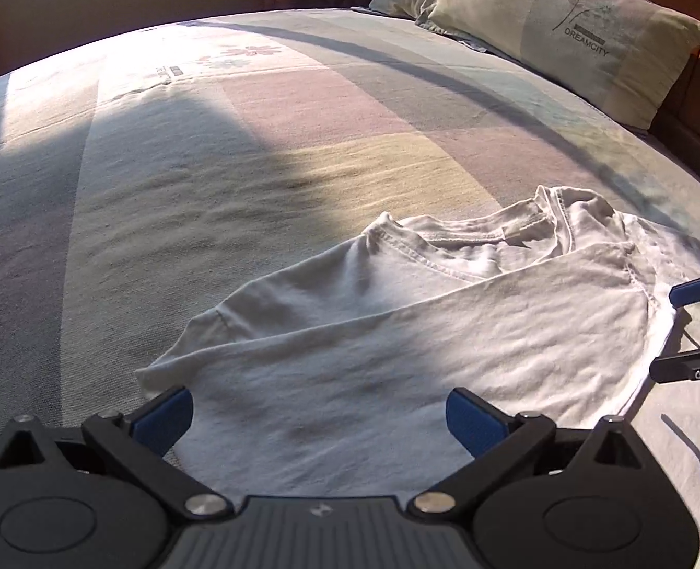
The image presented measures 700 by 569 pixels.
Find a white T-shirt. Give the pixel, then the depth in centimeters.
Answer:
(403, 353), 21.0 centimeters

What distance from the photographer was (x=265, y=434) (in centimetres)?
16.5

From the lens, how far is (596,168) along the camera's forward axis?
42.7 centimetres

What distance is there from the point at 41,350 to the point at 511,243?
338mm

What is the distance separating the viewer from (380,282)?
0.803 ft

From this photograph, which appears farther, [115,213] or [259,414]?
[115,213]

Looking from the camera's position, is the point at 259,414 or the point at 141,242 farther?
the point at 141,242

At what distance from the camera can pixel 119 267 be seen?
223 mm

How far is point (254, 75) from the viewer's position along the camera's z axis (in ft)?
1.604

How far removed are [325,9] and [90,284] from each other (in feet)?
4.454

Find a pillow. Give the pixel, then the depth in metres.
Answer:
(570, 29), 0.602 metres

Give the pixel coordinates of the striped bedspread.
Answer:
(168, 181)

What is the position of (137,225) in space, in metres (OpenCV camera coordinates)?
(-0.154, -0.044, 0.252)

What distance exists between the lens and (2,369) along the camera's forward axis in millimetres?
159

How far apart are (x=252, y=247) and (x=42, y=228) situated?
0.601 ft

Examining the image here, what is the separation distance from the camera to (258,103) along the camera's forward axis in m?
0.412

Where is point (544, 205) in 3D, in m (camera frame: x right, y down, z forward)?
(0.181, -0.073, 0.326)

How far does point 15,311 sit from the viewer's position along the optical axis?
18.7cm

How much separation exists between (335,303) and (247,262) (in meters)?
0.062

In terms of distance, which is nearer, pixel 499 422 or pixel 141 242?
pixel 499 422
